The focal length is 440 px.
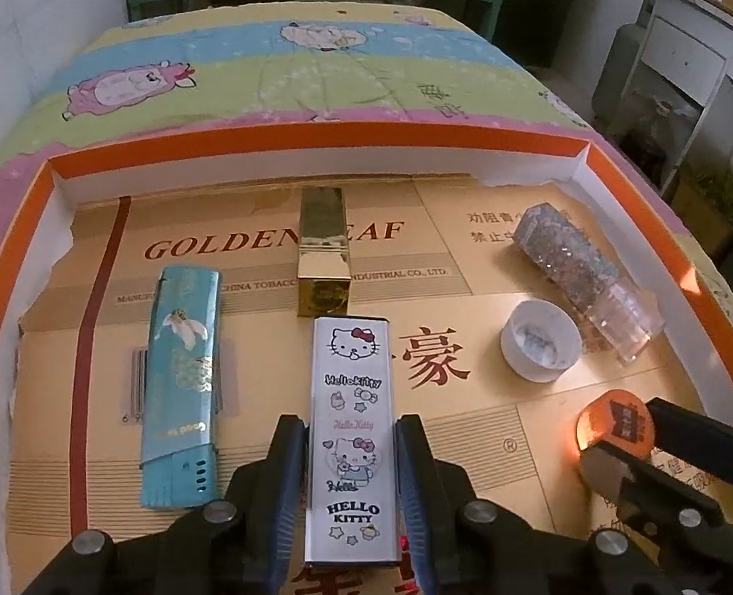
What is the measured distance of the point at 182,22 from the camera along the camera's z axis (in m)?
0.422

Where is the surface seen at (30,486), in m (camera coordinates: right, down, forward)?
(-0.107, 0.060, 0.099)

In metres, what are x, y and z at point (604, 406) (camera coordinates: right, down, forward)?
(0.083, 0.037, 0.133)

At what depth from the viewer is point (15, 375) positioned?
0.393 feet

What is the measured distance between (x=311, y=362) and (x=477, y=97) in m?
0.276

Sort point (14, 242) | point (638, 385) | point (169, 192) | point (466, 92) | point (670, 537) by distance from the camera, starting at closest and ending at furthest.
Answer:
point (670, 537) → point (14, 242) → point (638, 385) → point (169, 192) → point (466, 92)

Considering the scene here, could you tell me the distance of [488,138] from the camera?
215 millimetres

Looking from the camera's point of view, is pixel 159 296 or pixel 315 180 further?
pixel 315 180

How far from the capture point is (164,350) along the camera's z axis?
0.122m

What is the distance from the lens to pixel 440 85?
0.324 meters

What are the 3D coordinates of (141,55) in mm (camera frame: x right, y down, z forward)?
(-219, -243, 341)

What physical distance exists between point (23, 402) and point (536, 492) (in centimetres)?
17.7

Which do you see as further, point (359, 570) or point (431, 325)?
point (431, 325)

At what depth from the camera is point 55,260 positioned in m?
0.160

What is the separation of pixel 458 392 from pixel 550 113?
295 mm

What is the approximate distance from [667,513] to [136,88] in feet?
1.319

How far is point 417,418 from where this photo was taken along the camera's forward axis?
11.7 cm

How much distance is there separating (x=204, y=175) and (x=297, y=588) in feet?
0.581

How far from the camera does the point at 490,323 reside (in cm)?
16.3

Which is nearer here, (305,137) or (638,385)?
(638,385)

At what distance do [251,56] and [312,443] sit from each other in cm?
34.3

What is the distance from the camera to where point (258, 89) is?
28.4 cm

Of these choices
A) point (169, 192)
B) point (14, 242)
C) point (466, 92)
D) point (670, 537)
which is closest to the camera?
point (670, 537)
